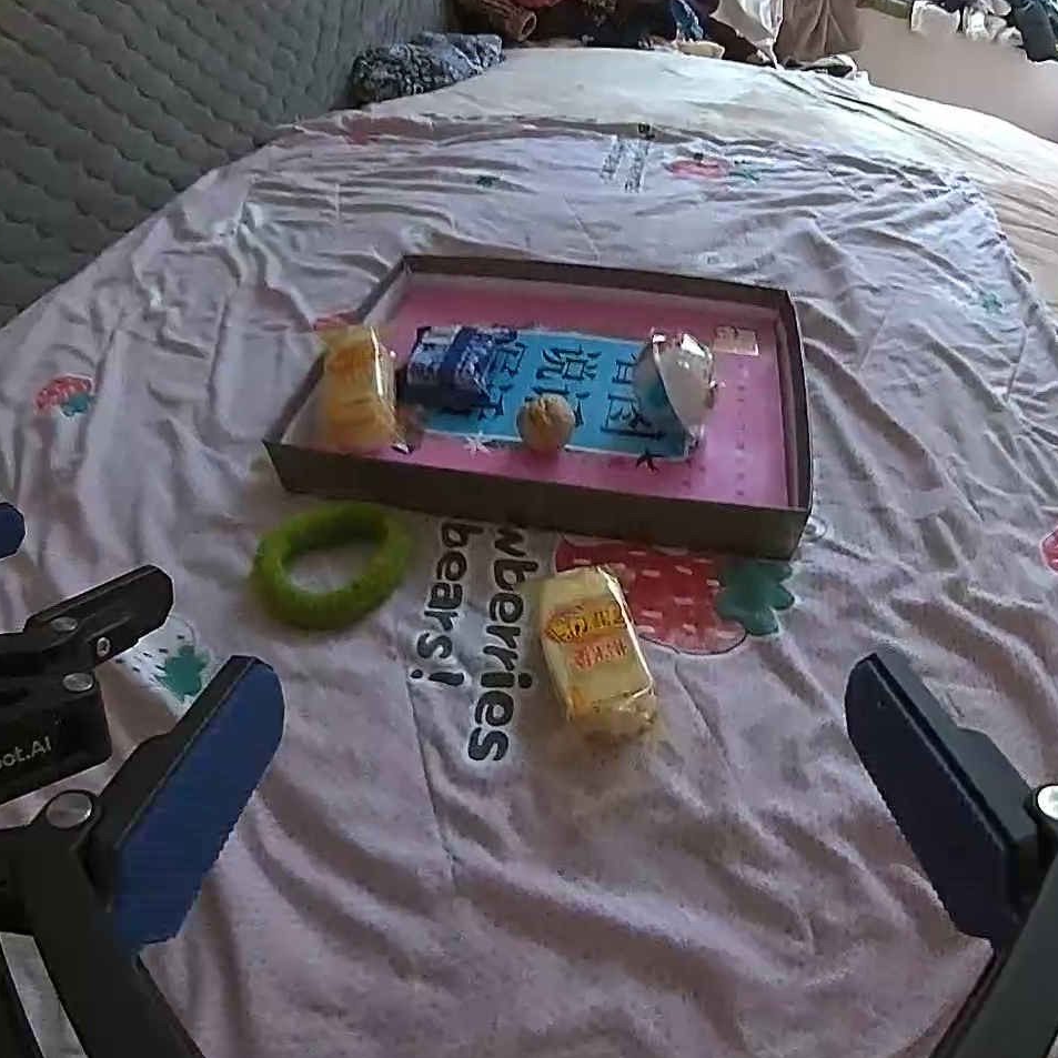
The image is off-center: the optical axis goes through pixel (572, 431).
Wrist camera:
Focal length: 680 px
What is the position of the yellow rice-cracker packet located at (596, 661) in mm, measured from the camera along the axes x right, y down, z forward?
(11, 79, 267)
